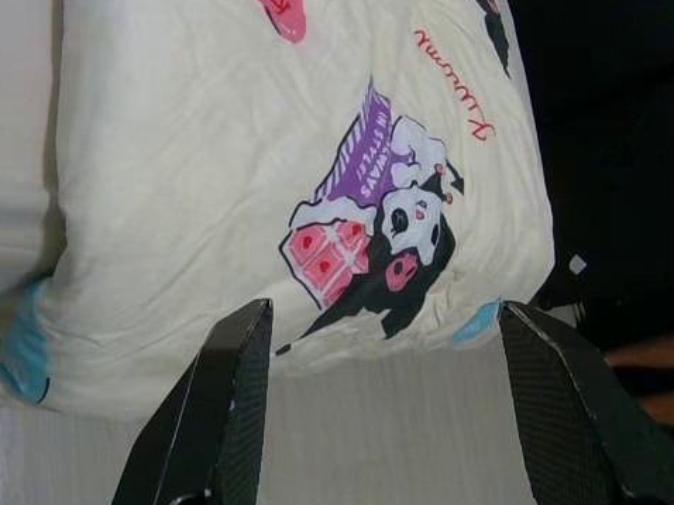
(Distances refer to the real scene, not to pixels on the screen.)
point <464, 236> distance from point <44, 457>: 578 mm
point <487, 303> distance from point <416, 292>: 148 mm
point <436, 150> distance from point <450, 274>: 116 mm
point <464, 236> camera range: 534 mm
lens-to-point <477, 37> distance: 667 mm
